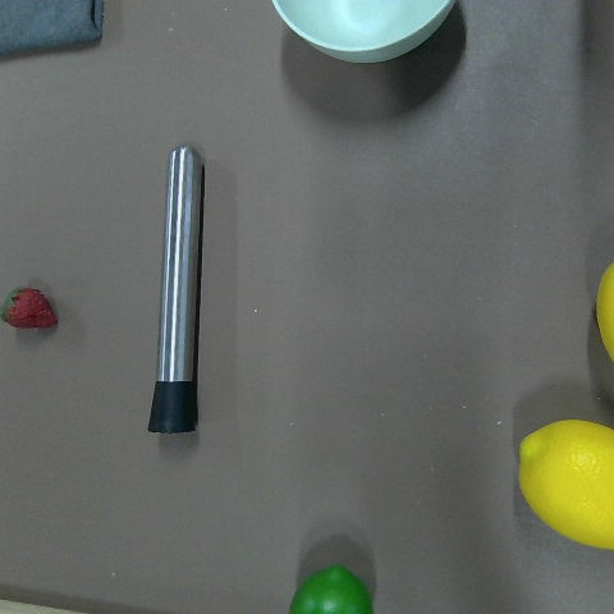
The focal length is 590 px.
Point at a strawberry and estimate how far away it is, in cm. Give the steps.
Position in the image: (27, 310)
Edge pixels: (28, 288), (28, 328)
Span in the image = 328 - 288 = 40 px
True span ~ 3.0 cm
Distance from the camera = focal length * true span / span in the image = 590 * 3.0 / 40 = 44.2 cm
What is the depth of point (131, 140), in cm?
46.1
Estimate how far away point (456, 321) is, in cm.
39.8
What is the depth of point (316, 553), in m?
0.402
